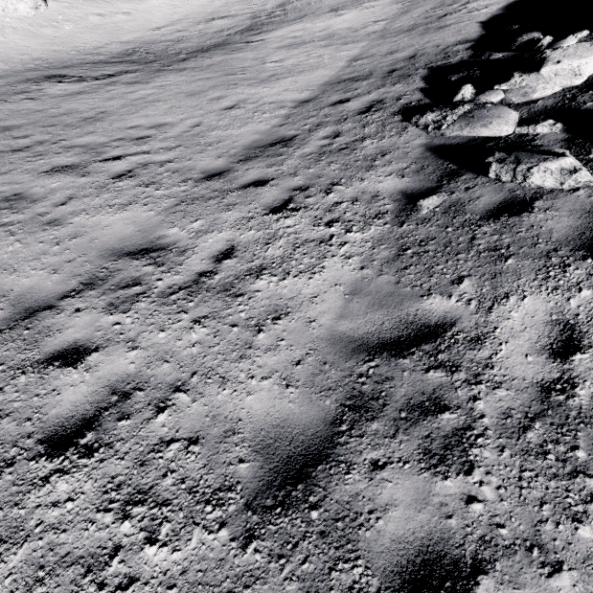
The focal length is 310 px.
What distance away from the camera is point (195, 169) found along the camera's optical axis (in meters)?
6.70

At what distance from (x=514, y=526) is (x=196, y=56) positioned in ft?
60.6

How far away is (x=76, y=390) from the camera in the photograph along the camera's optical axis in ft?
10.9

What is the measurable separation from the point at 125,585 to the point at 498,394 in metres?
3.40

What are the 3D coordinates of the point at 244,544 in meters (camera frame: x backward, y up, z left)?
(-2.35, -1.89, 0.40)

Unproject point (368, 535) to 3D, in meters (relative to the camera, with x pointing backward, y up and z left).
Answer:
(-2.28, -1.76, -0.53)

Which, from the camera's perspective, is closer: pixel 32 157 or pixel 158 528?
pixel 158 528

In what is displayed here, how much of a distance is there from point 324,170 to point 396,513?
538 cm

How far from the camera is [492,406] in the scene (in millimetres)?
2774

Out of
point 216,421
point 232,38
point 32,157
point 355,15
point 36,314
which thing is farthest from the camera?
point 232,38

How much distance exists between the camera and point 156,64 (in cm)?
1391

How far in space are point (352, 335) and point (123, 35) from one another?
2505 cm

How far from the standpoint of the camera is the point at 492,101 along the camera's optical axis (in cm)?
605

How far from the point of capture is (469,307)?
334 centimetres

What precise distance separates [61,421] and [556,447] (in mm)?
4497

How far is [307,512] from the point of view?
7.97 ft

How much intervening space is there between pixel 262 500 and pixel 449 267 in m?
3.19

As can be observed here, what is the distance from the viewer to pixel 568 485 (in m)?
2.31

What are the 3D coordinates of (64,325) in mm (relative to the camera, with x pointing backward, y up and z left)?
(-3949, -372, 3015)

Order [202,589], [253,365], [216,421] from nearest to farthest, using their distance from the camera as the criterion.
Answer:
[202,589] → [216,421] → [253,365]

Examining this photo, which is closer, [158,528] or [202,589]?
[202,589]

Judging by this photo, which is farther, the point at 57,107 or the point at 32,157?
the point at 57,107

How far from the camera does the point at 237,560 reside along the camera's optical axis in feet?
7.49
